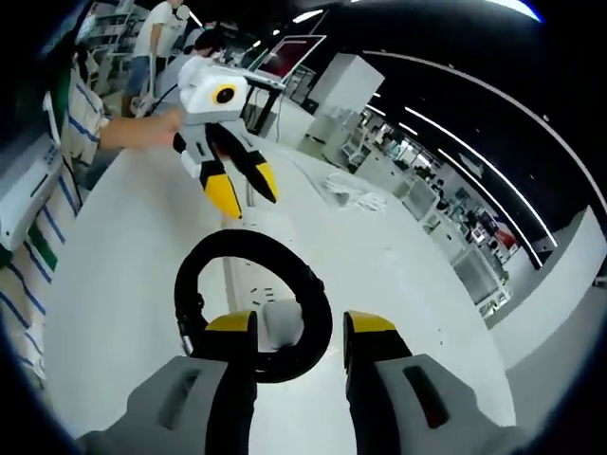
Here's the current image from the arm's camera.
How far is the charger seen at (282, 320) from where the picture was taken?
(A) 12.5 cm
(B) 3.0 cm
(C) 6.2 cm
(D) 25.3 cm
(A) 12.5 cm
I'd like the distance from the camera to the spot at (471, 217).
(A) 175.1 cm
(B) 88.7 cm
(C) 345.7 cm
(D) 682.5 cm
(C) 345.7 cm
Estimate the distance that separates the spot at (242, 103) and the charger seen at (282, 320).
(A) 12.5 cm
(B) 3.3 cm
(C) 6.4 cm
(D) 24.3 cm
(D) 24.3 cm
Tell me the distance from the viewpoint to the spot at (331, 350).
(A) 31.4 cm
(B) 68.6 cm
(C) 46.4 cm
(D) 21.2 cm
(D) 21.2 cm
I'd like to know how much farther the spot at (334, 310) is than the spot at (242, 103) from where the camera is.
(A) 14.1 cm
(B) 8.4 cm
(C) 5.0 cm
(C) 5.0 cm
